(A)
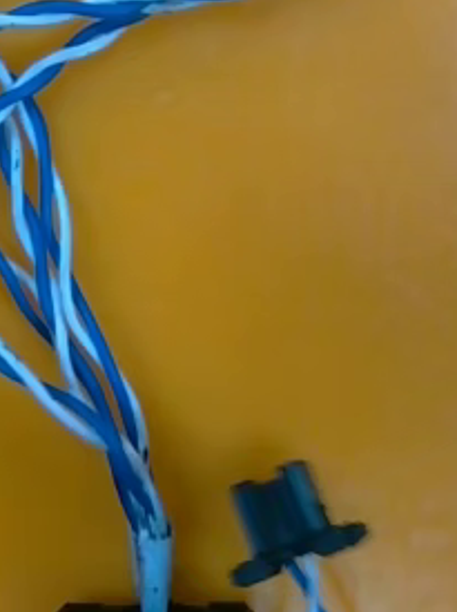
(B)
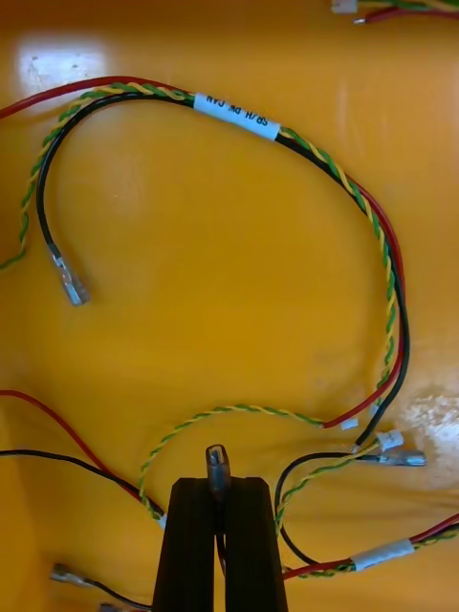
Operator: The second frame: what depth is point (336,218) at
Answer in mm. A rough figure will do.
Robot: About 108 mm
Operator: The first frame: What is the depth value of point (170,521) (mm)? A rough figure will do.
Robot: About 101 mm
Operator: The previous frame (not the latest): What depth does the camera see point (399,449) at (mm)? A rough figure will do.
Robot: About 100 mm
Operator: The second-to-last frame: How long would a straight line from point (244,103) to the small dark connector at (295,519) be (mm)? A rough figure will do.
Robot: About 46 mm
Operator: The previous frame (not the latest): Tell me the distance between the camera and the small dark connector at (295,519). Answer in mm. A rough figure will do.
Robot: About 100 mm
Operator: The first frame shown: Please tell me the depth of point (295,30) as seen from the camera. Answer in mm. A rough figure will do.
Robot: About 83 mm
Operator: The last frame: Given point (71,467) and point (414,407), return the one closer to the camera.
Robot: Point (414,407)
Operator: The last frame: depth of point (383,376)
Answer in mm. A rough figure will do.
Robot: About 121 mm
